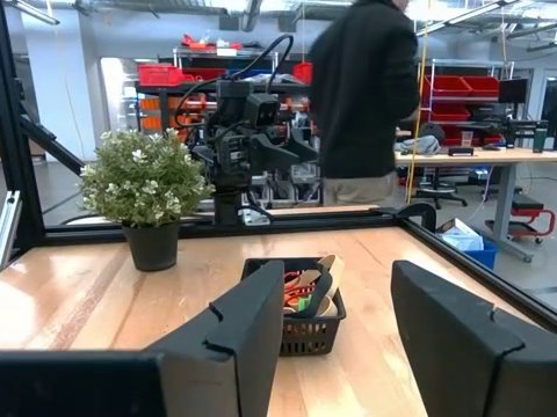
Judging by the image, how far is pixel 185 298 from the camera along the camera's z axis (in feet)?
1.698

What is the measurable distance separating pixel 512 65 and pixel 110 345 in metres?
6.092

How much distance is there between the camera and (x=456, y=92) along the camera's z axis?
4487 millimetres

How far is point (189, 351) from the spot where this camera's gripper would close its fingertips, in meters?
0.058

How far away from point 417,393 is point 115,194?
1.437 feet

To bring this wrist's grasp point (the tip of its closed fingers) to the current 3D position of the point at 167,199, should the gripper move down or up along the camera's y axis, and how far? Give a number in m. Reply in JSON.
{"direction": "up", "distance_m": 0.031}

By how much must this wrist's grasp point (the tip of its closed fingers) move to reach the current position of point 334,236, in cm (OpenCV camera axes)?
(9.6, 3.7, 63.8)

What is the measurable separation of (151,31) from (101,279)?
18.010ft

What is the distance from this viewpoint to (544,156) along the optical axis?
256.1 centimetres

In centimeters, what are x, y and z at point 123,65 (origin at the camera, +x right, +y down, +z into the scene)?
(-207.9, -193.1, 518.5)

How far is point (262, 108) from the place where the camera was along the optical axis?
1.993 ft

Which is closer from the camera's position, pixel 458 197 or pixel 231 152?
pixel 231 152

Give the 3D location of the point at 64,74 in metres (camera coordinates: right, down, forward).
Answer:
(-2.816, -1.768, 5.109)

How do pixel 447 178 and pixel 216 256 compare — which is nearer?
pixel 216 256

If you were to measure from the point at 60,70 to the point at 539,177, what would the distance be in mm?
6952

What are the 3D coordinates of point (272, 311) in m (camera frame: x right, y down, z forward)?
(-0.001, 0.023, 0.085)

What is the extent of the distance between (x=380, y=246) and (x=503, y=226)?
269.0cm

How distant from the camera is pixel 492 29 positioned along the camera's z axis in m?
5.014

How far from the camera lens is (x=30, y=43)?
16.409ft

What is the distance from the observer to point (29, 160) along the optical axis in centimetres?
68.9

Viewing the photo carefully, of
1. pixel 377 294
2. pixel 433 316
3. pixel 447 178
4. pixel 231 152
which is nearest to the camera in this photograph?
pixel 433 316

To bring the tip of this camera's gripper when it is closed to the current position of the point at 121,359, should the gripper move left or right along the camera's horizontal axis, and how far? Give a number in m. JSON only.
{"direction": "left", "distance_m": 0.032}

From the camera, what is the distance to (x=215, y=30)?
5.290 metres

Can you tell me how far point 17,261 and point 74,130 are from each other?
524.2 cm

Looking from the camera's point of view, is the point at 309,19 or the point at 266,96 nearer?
the point at 266,96

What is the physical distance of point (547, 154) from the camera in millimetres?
2634

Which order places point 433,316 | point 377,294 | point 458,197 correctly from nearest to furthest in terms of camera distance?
point 433,316 < point 377,294 < point 458,197
